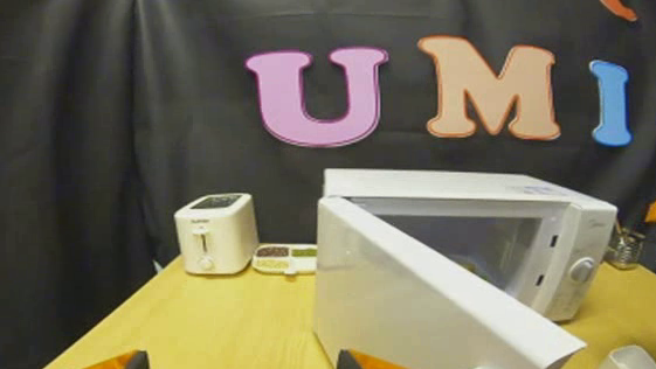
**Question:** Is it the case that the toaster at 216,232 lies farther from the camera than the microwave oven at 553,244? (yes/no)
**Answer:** Yes

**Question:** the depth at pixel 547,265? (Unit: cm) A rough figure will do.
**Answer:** 46 cm

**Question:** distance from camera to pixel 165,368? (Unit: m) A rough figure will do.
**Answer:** 0.40 m

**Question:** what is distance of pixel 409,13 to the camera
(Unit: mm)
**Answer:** 779 mm

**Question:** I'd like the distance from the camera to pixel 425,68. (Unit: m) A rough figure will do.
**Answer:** 0.81 m

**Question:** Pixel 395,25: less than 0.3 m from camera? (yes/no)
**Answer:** No

